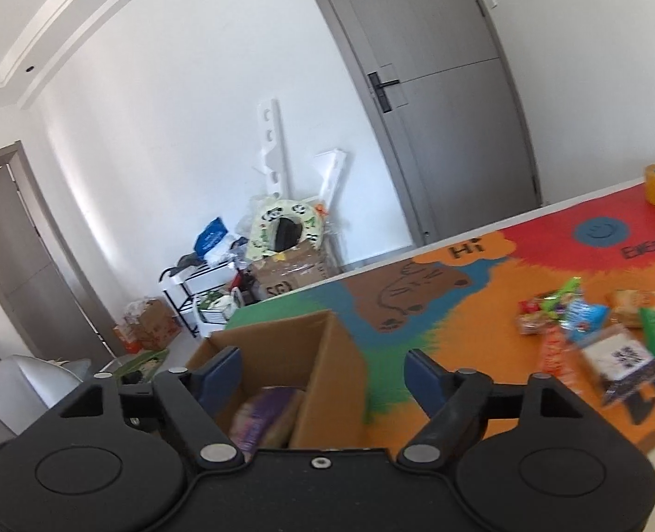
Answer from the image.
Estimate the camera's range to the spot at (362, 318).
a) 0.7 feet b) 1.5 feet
b
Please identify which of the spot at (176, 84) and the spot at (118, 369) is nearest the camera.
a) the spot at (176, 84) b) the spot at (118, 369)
a
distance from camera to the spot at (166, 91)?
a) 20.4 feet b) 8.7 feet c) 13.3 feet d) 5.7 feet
d
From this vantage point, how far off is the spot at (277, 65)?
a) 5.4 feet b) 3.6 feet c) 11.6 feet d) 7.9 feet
a
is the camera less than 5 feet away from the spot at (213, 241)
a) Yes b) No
b
